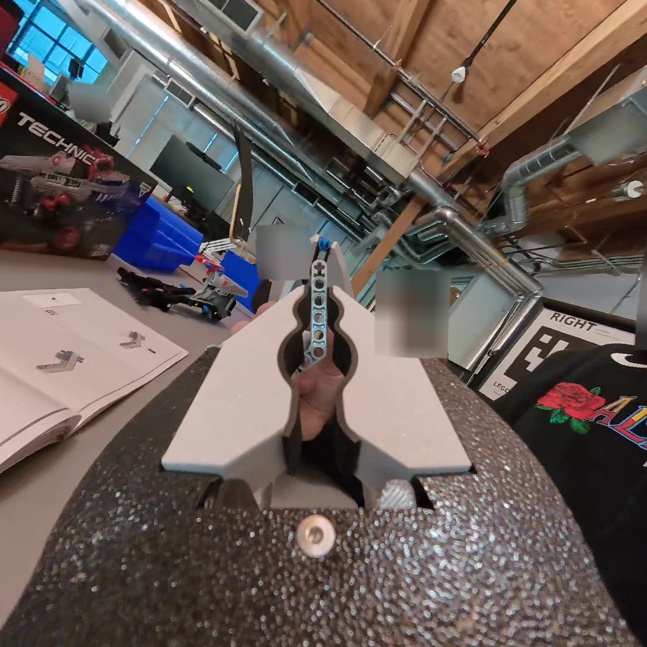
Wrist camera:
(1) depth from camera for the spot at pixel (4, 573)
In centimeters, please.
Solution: 10.6 centimeters
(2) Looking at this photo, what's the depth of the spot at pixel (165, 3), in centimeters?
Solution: 415.4 centimeters
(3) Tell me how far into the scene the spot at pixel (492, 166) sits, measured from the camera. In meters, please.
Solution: 3.719 meters
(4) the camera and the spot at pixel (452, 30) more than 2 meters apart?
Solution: yes
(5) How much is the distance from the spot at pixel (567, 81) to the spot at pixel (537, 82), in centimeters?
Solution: 51.5 centimeters
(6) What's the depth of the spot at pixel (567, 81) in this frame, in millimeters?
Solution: 2135 millimeters
